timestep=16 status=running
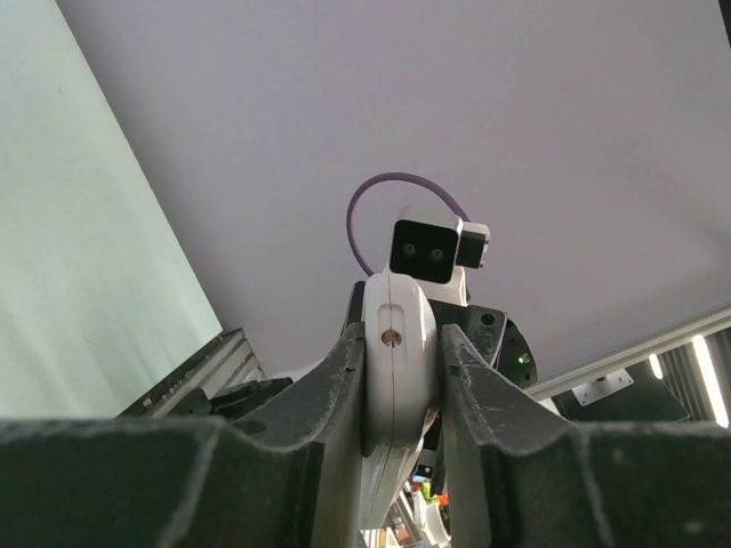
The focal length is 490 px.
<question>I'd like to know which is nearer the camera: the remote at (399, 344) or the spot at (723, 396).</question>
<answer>The remote at (399, 344).</answer>
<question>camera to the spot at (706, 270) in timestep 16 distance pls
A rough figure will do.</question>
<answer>About 79 cm.</answer>
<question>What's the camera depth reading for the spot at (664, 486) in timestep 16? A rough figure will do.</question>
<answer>About 3 cm.</answer>
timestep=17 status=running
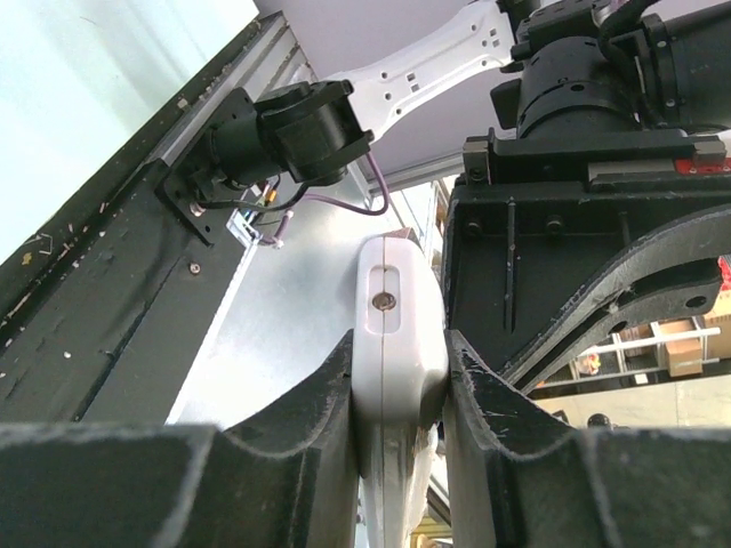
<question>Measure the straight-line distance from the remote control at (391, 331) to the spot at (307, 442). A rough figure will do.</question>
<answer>About 4 cm.</answer>
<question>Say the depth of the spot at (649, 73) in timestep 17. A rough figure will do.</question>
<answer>About 21 cm.</answer>
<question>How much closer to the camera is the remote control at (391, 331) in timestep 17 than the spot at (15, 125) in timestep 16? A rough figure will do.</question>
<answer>45 cm.</answer>
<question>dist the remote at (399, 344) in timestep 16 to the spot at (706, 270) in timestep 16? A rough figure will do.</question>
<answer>About 88 cm.</answer>
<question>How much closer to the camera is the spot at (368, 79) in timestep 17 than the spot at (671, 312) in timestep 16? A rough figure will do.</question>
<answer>37 cm.</answer>
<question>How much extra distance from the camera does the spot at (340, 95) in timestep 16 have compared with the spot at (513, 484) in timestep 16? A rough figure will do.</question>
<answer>About 71 cm.</answer>
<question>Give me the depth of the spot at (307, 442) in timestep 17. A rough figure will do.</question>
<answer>About 7 cm.</answer>
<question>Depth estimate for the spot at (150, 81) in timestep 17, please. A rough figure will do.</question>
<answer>About 45 cm.</answer>
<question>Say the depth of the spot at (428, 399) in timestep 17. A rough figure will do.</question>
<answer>About 10 cm.</answer>
